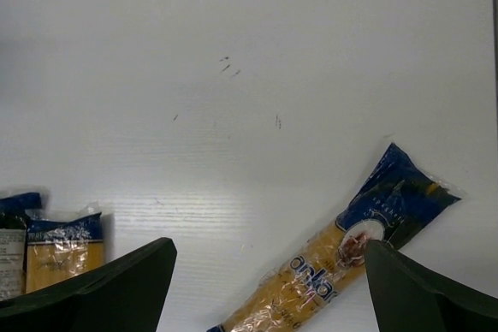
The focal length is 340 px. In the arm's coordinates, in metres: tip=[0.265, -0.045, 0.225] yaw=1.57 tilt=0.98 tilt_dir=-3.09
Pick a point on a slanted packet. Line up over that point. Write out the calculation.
Slanted packet: pixel (325, 287)
Where the gripper would land: (294, 242)
Error right in the image ≈ 0.031 m
Error up in the image ≈ -0.042 m
Image right, in the arm's axes = (cos(yaw), sin(yaw)) = (cos(1.57), sin(1.57)) = (0.001, 1.000)
Image up, in the arm's axes = (-sin(yaw), cos(yaw)) = (-1.000, 0.001)
Move = error right × image right + error up × image up = 0.031 × (0.001, 1.000) + (-0.042) × (-1.000, 0.001) = (0.042, 0.031) m
Target = tip + move = (0.265, -0.045) + (0.042, 0.031) = (0.307, -0.014) m
Distance to move = √(0.042² + 0.031²) = 0.052 m
Lined up to begin with (within 0.02 m)? 0.052 ≥ 0.02, so no
